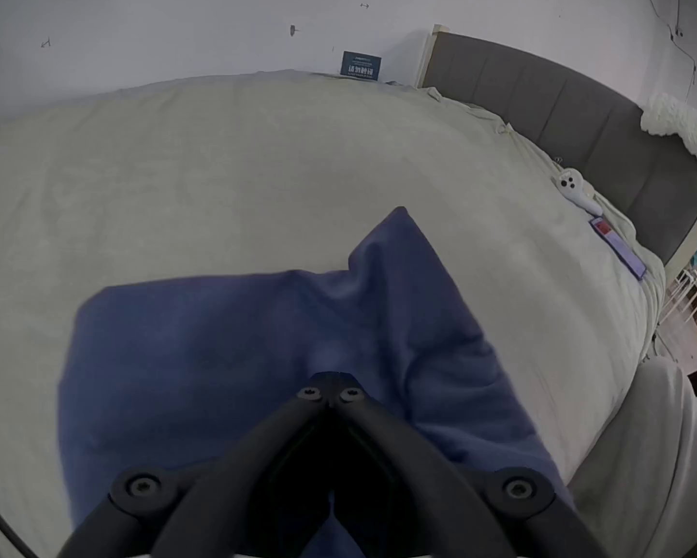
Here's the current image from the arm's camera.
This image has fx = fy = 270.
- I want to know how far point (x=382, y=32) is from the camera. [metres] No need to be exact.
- 0.82 m
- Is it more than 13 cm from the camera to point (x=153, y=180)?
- yes
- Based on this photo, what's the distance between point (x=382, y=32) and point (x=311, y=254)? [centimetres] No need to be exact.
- 118 cm
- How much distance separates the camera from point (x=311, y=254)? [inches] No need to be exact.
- 8 in
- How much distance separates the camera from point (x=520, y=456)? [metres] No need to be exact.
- 0.12 m
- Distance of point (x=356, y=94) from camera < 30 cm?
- no
